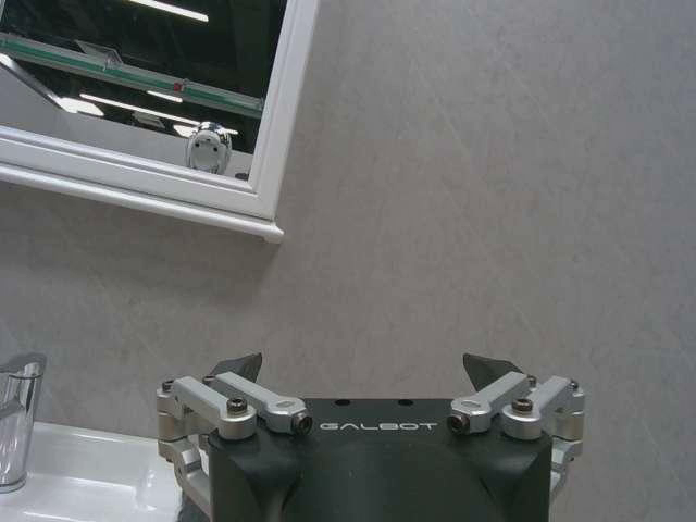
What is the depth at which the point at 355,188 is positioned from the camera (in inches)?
28.68

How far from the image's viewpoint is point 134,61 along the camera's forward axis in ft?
2.20

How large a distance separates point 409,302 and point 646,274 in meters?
0.44

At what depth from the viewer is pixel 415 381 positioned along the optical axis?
2.430 ft

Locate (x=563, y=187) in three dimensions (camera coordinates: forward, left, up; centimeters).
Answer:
(75.5, -39.7, 13.3)

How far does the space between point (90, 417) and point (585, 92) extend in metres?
1.02

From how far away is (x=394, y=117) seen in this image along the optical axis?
733 millimetres

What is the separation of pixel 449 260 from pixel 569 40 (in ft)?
1.48

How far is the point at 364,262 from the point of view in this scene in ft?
2.40

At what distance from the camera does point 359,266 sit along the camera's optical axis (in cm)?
73.0

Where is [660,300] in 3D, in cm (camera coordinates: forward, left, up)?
(76.7, -58.2, -7.1)

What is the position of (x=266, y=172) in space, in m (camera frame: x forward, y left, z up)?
(0.620, 0.108, 0.131)

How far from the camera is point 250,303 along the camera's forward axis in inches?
28.33

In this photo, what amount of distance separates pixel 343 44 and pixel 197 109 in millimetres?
271

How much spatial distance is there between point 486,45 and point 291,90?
1.212 feet

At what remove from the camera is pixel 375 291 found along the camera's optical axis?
73.3 centimetres

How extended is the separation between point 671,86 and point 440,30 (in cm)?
43.4

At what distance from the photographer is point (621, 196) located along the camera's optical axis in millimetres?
761
